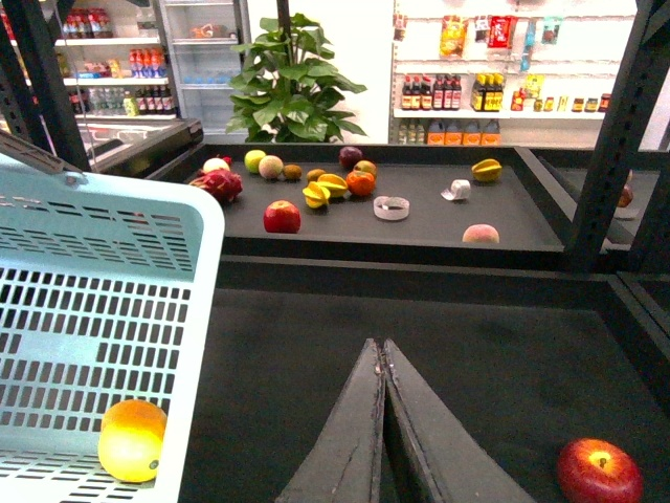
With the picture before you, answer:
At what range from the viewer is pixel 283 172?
1.40m

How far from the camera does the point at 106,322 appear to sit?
0.49 m

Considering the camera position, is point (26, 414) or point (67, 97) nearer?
point (26, 414)

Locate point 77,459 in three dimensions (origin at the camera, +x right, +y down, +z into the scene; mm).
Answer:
(-267, 210, 428)

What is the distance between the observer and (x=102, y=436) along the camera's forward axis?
39.0 cm

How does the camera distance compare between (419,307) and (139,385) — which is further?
(419,307)

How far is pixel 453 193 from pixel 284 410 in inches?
33.31

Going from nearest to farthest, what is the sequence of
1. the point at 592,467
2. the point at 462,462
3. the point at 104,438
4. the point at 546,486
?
the point at 462,462
the point at 104,438
the point at 592,467
the point at 546,486

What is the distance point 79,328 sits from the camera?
487 mm

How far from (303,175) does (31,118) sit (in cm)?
77.9

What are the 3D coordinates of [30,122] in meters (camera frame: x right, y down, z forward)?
(-0.585, -0.259, 0.793)

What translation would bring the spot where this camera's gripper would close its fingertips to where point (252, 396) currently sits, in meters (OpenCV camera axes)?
(-0.131, 0.186, 0.520)

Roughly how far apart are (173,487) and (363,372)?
0.26 meters

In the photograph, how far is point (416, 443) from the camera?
0.07 meters

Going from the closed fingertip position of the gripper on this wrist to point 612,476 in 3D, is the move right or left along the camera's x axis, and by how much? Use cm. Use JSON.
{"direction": "right", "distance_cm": 28.3}

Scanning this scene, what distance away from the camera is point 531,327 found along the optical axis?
0.73 metres

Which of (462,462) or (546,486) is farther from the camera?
(546,486)

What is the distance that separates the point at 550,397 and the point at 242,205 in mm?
911

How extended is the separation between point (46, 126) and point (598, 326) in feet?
3.61

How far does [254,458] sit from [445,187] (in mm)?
993

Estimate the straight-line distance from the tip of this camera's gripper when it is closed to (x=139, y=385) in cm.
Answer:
46.1

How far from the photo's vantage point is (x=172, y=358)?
497 millimetres

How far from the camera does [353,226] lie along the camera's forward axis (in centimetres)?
108.5

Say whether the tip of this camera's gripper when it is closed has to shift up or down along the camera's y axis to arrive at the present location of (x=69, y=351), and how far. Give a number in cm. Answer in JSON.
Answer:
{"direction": "down", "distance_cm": 8.7}

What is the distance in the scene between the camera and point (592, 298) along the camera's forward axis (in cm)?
75.7

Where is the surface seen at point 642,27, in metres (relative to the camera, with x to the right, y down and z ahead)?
(0.423, -0.316, 0.571)

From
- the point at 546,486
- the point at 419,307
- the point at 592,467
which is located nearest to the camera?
the point at 592,467
